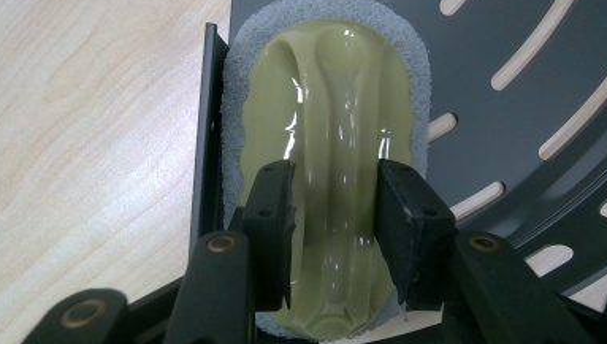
I want to know how far the tray near [534, 95] is from the camera.
(1) 155 mm (2) 273 mm (3) 88 mm (4) 481 mm
Answer: 1
Range to pixel [591, 279]?
(1) 68 mm (2) 129 mm (3) 245 mm
Answer: 2
How far back is pixel [48, 176] relative to the scrubber near [332, 127], as seen by the camera?
(1) 35 mm (2) 58 mm
Answer: 2
Could you work out the distance between the scrubber near [332, 127] and the tray near [534, 95]?
(1) 350 mm (2) 118 mm (3) 243 mm (4) 169 mm
Answer: 2
